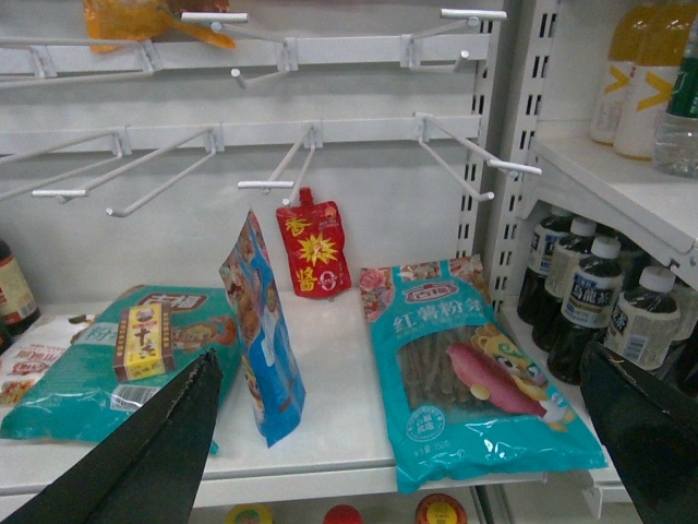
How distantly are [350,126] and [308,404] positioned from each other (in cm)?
36.6

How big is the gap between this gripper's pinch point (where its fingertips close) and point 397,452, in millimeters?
373

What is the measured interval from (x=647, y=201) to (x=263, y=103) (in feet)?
1.521

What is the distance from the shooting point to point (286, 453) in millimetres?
460

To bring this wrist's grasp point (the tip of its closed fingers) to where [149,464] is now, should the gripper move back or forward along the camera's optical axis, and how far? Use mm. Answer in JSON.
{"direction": "back", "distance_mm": 30}

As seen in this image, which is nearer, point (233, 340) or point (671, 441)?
point (671, 441)

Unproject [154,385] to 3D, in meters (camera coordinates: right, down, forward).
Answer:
(-0.217, 0.121, 0.468)

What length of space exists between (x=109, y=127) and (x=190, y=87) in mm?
125

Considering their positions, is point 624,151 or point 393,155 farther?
point 393,155

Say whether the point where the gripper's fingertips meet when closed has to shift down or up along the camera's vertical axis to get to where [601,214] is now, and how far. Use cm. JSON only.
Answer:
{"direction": "up", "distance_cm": 8.5}

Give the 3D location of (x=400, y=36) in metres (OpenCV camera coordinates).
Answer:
(0.053, -0.292, 0.539)

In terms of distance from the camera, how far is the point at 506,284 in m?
0.777

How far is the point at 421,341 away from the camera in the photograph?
1.849 feet

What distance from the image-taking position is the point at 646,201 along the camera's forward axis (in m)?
0.411

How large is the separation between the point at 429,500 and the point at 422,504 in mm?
12

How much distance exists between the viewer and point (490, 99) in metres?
0.622

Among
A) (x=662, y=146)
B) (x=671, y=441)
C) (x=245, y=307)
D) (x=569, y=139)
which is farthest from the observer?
(x=569, y=139)

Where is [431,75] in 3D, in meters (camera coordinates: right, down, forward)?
(0.099, -0.266, 0.590)

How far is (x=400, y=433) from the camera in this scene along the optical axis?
459 millimetres

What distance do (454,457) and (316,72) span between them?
1.601 feet

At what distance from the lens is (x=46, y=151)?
1.894 ft

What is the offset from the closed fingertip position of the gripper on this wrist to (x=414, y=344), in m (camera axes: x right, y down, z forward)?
(0.065, 0.070, 0.464)

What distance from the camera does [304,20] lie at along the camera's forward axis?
0.541 metres

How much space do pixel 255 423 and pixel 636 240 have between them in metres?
0.420

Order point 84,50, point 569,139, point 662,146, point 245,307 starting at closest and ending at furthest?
point 245,307
point 662,146
point 84,50
point 569,139

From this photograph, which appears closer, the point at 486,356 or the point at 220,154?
the point at 486,356

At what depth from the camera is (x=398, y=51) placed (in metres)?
0.547
